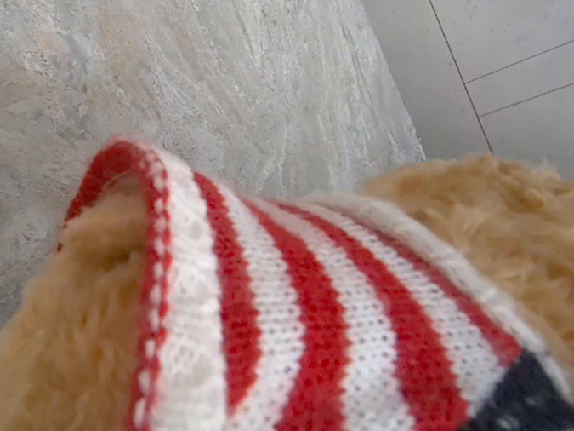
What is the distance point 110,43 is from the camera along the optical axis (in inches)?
12.10

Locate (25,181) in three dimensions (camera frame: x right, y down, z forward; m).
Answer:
(-0.119, -0.014, 0.239)

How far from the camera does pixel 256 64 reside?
43.9 centimetres

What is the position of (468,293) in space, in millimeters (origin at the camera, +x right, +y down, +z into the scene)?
(34, 14, 134)

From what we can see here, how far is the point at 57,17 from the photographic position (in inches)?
10.95

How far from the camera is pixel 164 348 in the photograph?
0.086 m

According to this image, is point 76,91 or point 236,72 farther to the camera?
point 236,72

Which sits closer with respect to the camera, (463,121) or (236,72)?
(236,72)

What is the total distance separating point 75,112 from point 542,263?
0.210m

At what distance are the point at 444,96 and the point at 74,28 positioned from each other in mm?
515

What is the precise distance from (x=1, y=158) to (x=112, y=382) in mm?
174

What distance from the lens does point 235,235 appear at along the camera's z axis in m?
0.106

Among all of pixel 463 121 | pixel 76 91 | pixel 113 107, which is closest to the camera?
pixel 76 91

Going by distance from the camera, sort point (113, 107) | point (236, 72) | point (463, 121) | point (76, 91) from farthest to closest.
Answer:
1. point (463, 121)
2. point (236, 72)
3. point (113, 107)
4. point (76, 91)

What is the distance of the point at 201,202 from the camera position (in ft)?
0.344

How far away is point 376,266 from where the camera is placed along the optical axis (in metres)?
0.126

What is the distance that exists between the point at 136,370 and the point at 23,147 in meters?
0.193

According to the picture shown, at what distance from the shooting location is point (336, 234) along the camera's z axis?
130 millimetres

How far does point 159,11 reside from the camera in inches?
13.92

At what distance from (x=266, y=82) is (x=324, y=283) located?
0.348 metres

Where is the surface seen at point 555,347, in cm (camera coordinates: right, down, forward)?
(5.2, 2.5, 14.2)

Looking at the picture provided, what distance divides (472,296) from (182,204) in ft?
0.217
